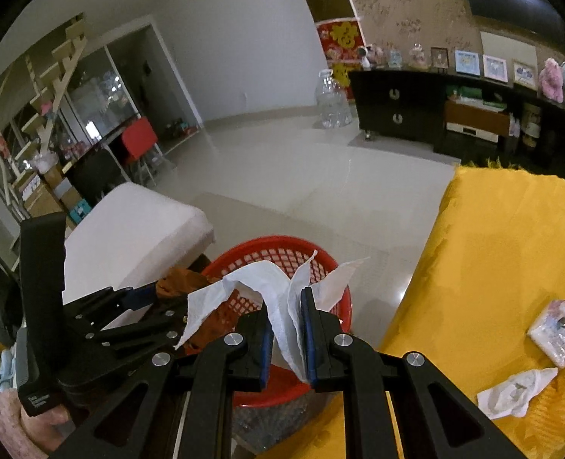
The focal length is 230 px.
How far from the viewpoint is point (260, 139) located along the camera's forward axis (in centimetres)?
183.5

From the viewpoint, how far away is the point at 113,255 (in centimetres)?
40.6

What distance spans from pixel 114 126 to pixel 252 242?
3.429 m

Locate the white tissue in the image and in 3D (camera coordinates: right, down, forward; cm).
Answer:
(281, 293), at (-0.1, 3.2, 11.3)

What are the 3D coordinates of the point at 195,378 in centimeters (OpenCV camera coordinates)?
(-2.6, 4.4, 5.5)

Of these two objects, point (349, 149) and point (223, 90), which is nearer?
point (349, 149)

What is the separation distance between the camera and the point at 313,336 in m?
0.078

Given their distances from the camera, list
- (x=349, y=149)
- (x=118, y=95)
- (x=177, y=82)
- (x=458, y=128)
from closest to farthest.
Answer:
(x=458, y=128) → (x=349, y=149) → (x=118, y=95) → (x=177, y=82)

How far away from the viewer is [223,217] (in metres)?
1.161

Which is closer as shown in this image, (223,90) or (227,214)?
(227,214)

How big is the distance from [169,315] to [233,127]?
8.682 ft

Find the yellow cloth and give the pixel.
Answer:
(492, 255)

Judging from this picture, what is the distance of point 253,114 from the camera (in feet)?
7.778

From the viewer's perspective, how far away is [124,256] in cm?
38.9

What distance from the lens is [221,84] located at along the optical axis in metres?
2.328

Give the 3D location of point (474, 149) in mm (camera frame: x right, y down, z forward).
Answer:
(931, -404, 806)

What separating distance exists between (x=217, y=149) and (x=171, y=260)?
1.925 meters

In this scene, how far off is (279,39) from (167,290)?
2.100 m

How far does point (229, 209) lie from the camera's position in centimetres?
119.9
